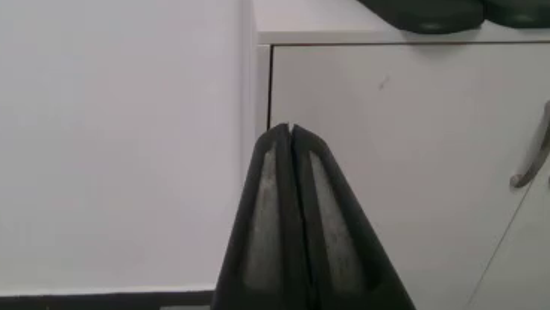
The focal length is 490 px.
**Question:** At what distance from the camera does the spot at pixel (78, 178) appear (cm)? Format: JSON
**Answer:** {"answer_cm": 78.1}

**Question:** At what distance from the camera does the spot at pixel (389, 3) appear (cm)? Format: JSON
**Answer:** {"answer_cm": 35.7}

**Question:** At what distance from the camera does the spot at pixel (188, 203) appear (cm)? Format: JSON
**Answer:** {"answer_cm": 83.7}

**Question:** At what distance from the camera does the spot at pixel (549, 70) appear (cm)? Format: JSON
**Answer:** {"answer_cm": 39.7}

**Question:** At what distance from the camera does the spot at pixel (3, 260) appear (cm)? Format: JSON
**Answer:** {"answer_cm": 88.6}

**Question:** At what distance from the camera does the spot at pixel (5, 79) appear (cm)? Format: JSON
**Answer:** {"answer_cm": 65.7}

